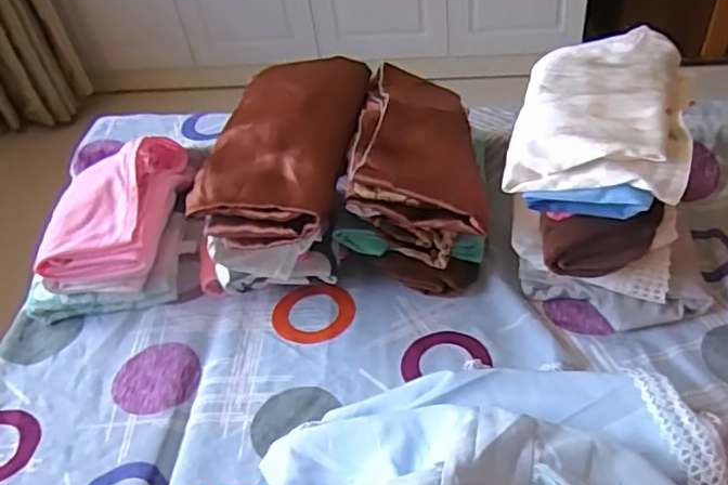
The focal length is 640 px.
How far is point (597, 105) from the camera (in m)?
0.644
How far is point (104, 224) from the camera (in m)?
0.773
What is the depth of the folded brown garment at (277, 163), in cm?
73.6
